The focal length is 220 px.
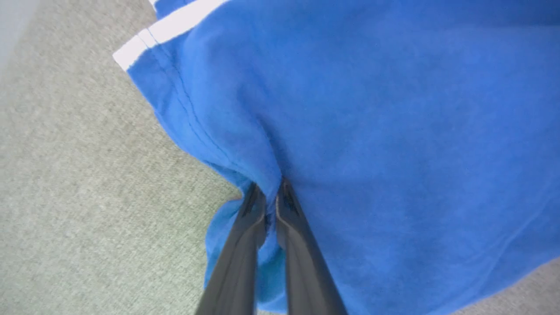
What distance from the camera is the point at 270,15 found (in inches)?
3.95

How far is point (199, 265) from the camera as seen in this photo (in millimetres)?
115

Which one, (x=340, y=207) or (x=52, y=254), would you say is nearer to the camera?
(x=340, y=207)

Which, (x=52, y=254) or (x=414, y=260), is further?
(x=52, y=254)

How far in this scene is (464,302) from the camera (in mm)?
102

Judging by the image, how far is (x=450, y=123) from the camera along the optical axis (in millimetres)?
97

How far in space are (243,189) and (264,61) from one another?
0.206 ft

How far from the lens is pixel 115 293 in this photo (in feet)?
0.41

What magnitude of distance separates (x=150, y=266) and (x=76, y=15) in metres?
0.15

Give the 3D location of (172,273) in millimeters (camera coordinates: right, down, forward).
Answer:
(-59, 67, 117)

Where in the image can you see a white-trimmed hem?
(131, 50)

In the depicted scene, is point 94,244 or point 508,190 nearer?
point 508,190

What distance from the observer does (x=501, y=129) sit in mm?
95

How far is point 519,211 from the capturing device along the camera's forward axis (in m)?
0.09

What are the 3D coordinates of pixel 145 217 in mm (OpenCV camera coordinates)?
(-73, 36, 117)

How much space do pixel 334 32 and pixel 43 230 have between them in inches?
7.96

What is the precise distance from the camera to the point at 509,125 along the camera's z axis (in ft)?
0.31

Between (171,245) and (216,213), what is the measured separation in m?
0.03
